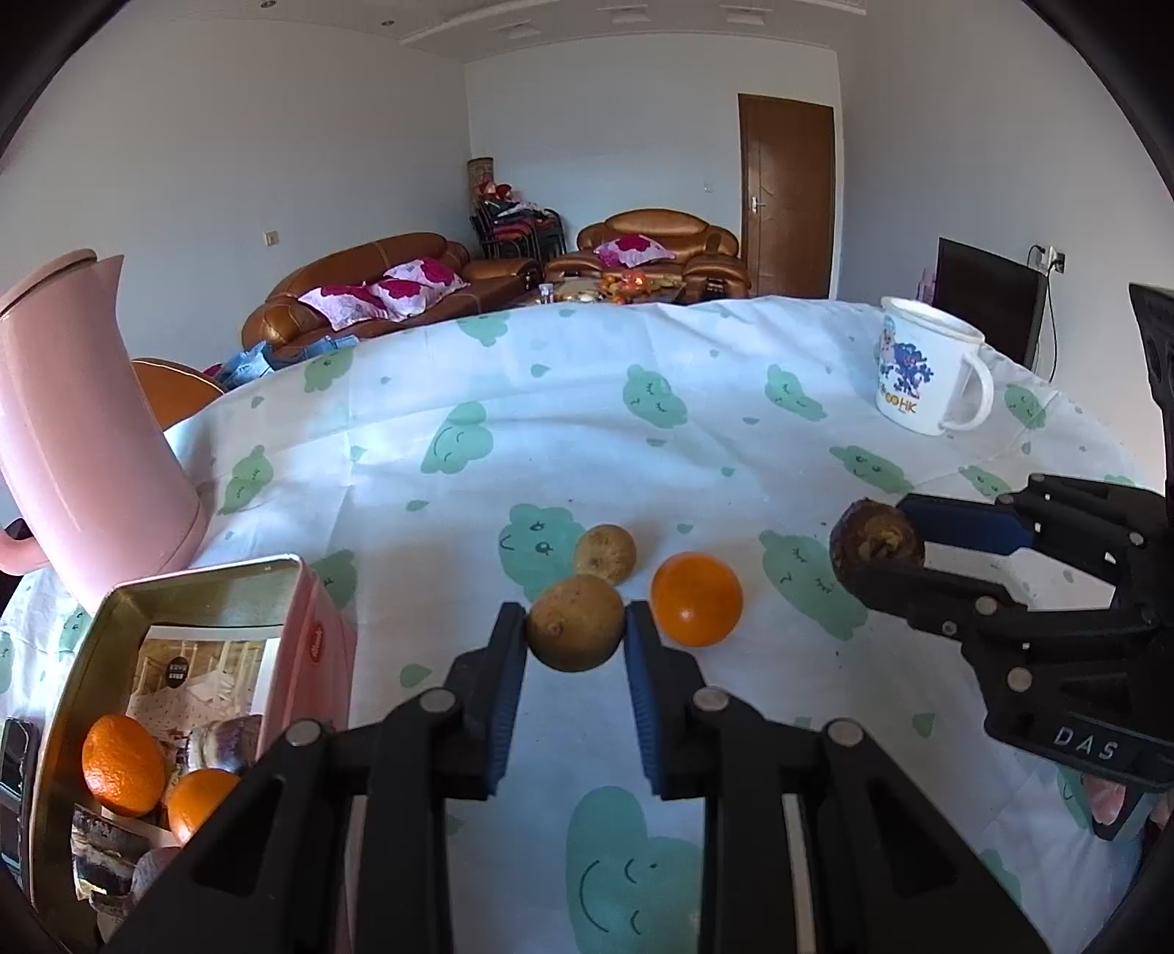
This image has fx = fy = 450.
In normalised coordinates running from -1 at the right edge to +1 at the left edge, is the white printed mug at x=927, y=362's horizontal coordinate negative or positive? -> Negative
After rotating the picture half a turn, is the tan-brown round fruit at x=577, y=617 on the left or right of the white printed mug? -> Right
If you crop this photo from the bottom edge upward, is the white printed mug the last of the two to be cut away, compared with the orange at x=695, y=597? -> Yes
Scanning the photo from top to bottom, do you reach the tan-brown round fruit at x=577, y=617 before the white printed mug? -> No
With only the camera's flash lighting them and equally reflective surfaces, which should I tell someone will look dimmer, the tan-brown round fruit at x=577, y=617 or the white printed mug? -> The white printed mug
